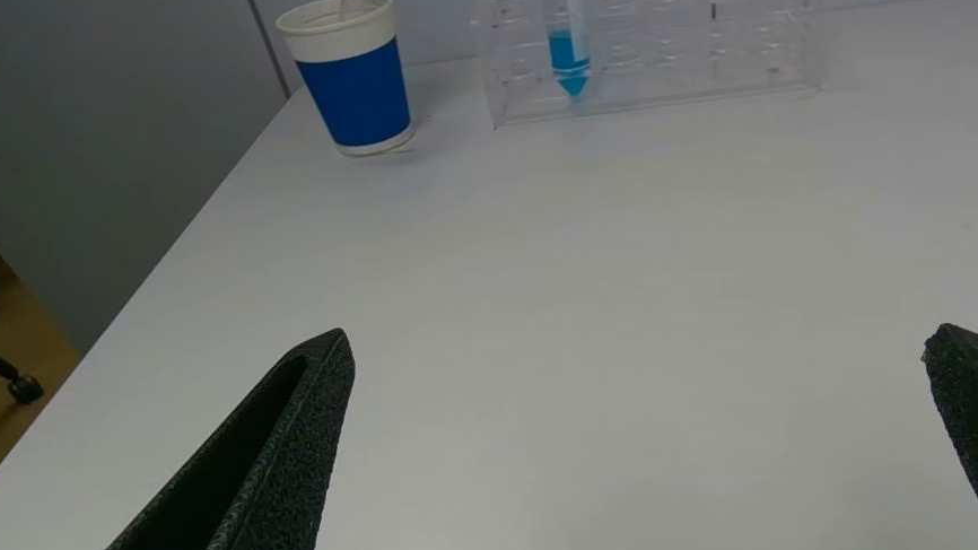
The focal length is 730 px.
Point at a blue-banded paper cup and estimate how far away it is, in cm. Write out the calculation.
Location: (351, 76)
Edge pixels: (302, 83), (402, 66)
Size in pixels = sqrt((402 - 302)^2 + (83 - 66)^2) = 101 px
Actual size ≈ 6.6 cm
Distance = focal length * actual size / size in pixels = 730 * 6.6 / 101 = 47.7 cm
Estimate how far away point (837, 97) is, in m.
0.49
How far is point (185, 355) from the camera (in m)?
0.37
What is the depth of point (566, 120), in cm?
52.0
